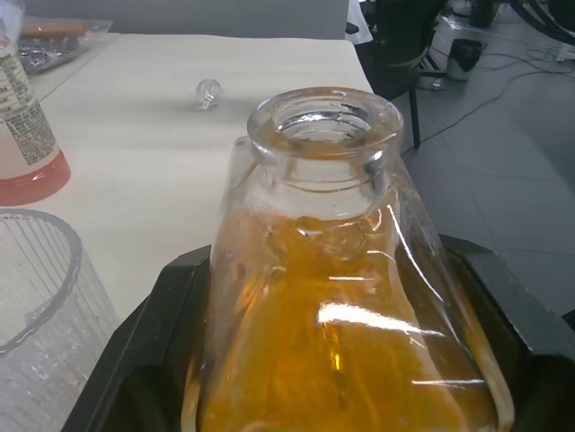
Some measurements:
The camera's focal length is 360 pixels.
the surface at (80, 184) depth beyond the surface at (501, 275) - 228 mm
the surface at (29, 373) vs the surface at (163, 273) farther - The surface at (29, 373)
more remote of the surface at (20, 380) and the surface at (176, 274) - The surface at (20, 380)
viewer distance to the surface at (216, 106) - 400 mm
